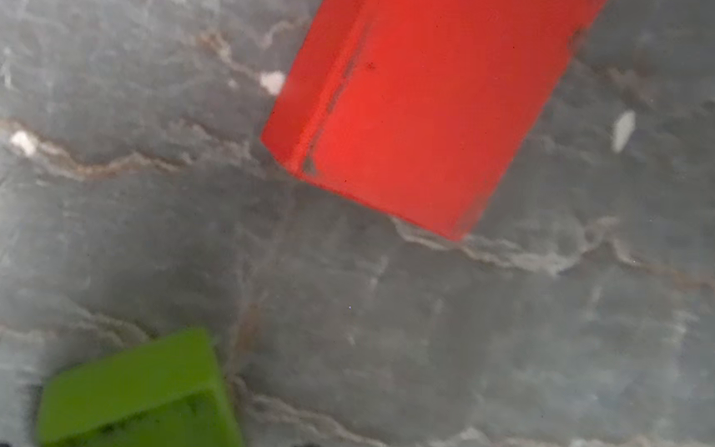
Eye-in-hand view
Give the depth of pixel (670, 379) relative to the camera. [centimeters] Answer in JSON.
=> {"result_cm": 13.9}
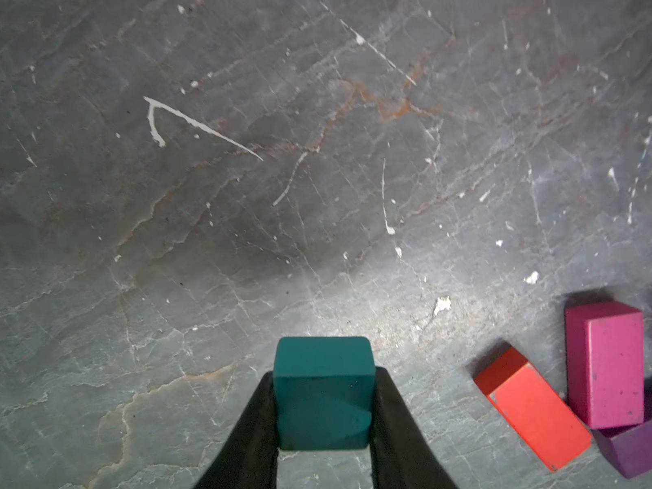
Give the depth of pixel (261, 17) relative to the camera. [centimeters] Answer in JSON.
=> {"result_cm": 13.7}
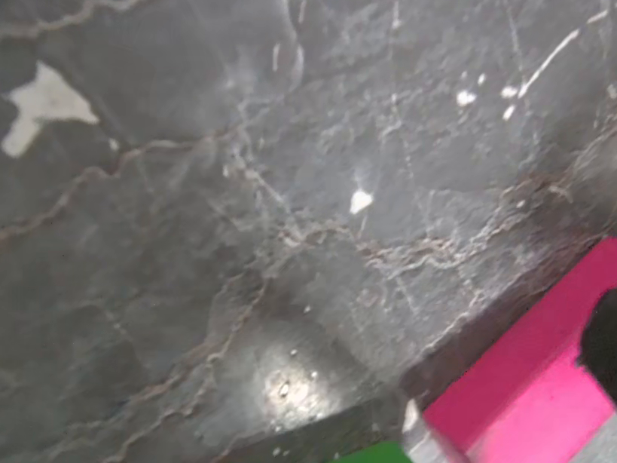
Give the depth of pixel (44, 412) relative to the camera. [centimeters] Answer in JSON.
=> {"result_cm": 7.2}
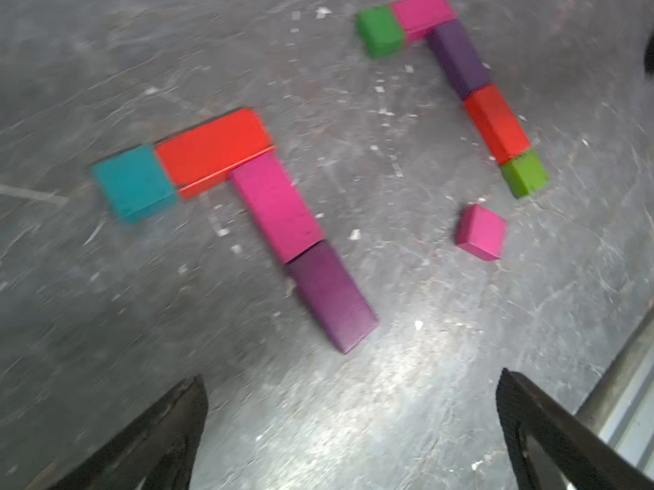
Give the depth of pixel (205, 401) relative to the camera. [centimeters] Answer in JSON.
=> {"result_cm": 10.6}
